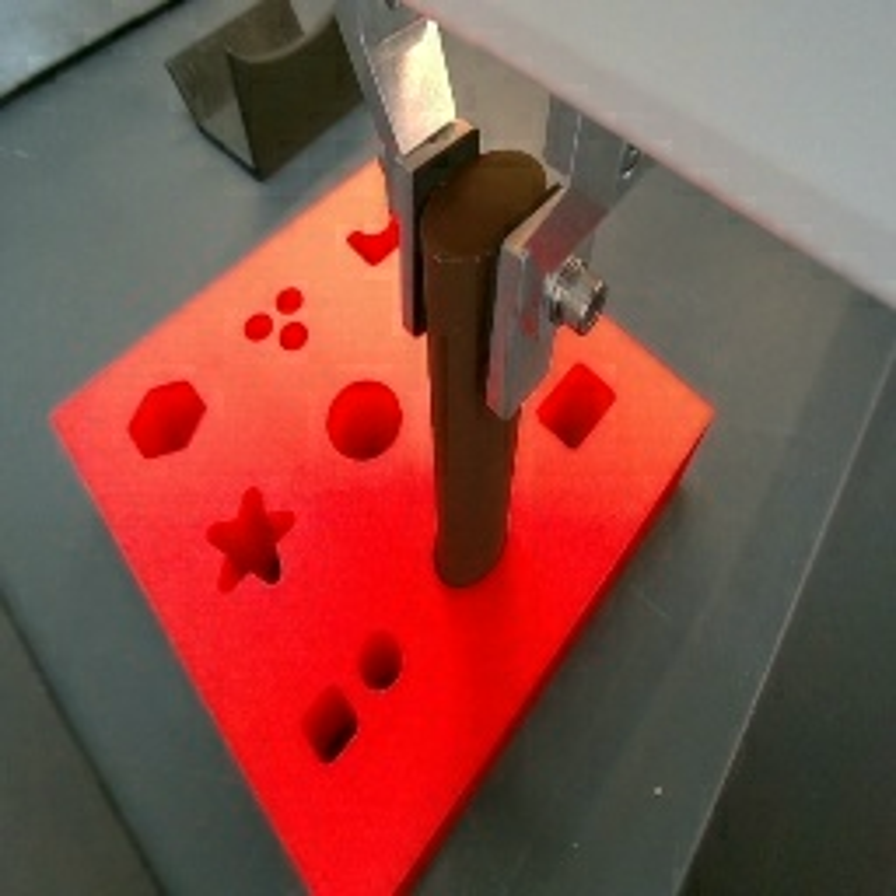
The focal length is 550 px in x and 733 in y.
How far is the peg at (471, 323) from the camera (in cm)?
17.0
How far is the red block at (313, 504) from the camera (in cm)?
24.6
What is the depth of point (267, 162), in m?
0.408
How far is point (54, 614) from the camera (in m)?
0.274
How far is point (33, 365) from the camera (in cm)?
34.2
